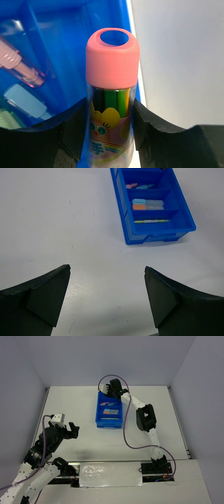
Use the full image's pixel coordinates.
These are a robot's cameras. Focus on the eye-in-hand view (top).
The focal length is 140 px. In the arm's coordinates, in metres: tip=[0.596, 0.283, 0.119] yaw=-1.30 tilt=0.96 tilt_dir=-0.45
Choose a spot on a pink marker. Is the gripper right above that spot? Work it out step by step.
Pink marker: at (21, 66)
Going straight down, the gripper lands at: (72, 86)
Offset right in the image ≈ -0.065 m
Offset up in the image ≈ 0.035 m
Image right, in the arm's axes = (cos(yaw), sin(yaw)) = (cos(-1.30), sin(-1.30)) = (0.267, -0.964)
Image up, in the arm's axes = (-sin(yaw), cos(yaw)) = (0.964, 0.267)
Move = offset right × image right + offset up × image up = -0.065 × (0.267, -0.964) + 0.035 × (0.964, 0.267) = (0.016, 0.072) m
New position = tip + move = (0.596, 0.283) + (0.016, 0.072) = (0.612, 0.355) m
Distance to move = √(0.016² + 0.072²) = 0.074 m
Lined up (within 0.02 m)? 0.074 ≥ 0.02, so no
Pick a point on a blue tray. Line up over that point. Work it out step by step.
Blue tray: at (122, 17)
Going straight down, the gripper lands at: (72, 86)
Offset right in the image ≈ 0.023 m
Offset up in the image ≈ 0.088 m
Image right, in the arm's axes = (cos(yaw), sin(yaw)) = (cos(-1.30), sin(-1.30)) = (0.267, -0.964)
Image up, in the arm's axes = (-sin(yaw), cos(yaw)) = (0.964, 0.267)
Move = offset right × image right + offset up × image up = 0.023 × (0.267, -0.964) + 0.088 × (0.964, 0.267) = (0.091, 0.001) m
New position = tip + move = (0.596, 0.283) + (0.091, 0.001) = (0.687, 0.284) m
Distance to move = √(0.091² + 0.001²) = 0.091 m
Already lined up (within 0.02 m)? 0.091 ≥ 0.02, so no
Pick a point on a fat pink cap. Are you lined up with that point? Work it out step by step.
Fat pink cap: at (112, 59)
Going straight down, the gripper lands at: (72, 86)
Offset right in the image ≈ -0.031 m (measured in the arm's xy plane; from this camera angle, the point appears right of the landing spot)
Offset up in the image ≈ 0.046 m
Image right, in the arm's axes = (cos(yaw), sin(yaw)) = (cos(-1.30), sin(-1.30)) = (0.267, -0.964)
Image up, in the arm's axes = (-sin(yaw), cos(yaw)) = (0.964, 0.267)
Move = offset right × image right + offset up × image up = -0.031 × (0.267, -0.964) + 0.046 × (0.964, 0.267) = (0.036, 0.042) m
New position = tip + move = (0.596, 0.283) + (0.036, 0.042) = (0.632, 0.325) m
Distance to move = √(0.036² + 0.042²) = 0.055 m
Lined up (within 0.02 m)? 0.055 ≥ 0.02, so no
